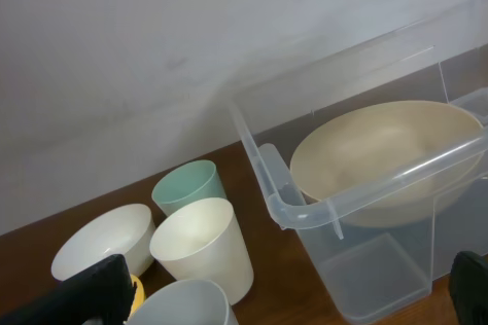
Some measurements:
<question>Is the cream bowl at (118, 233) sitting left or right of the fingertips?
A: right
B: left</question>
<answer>B: left</answer>
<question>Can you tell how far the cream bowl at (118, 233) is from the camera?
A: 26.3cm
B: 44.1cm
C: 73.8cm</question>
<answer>B: 44.1cm</answer>
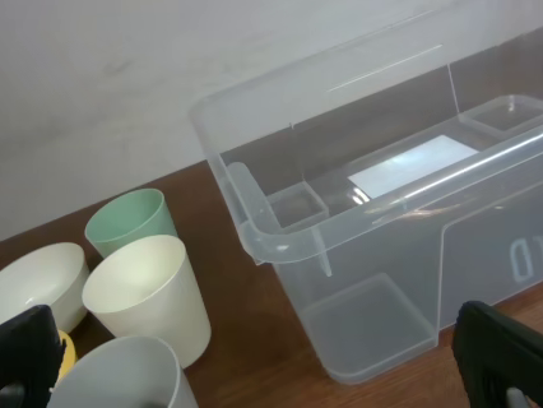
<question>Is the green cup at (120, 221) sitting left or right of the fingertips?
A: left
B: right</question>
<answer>A: left</answer>
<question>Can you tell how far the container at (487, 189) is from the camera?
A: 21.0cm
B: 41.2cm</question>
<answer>A: 21.0cm</answer>
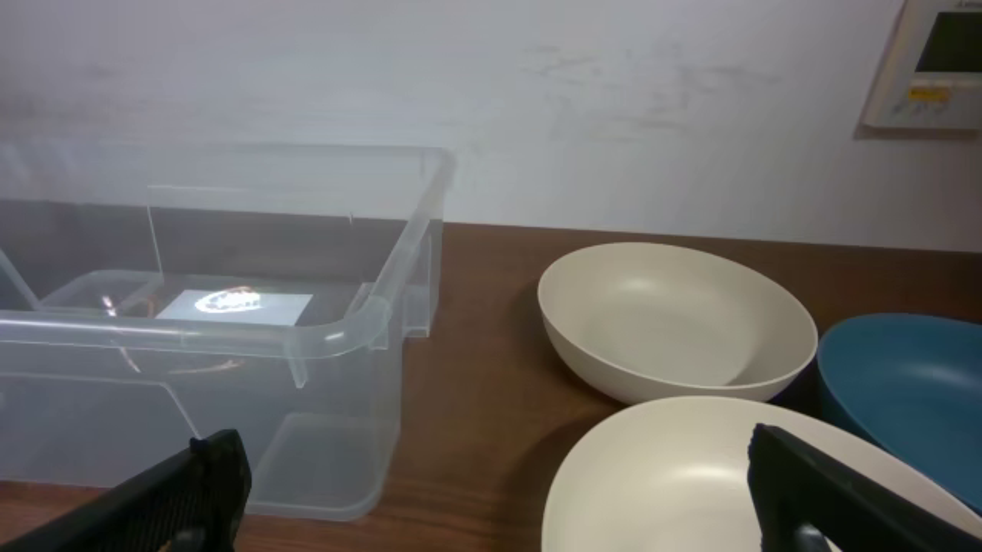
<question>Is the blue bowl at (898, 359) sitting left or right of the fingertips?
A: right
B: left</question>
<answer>A: right</answer>
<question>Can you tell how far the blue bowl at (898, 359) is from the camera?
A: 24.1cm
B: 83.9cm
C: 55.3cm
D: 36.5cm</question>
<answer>D: 36.5cm</answer>
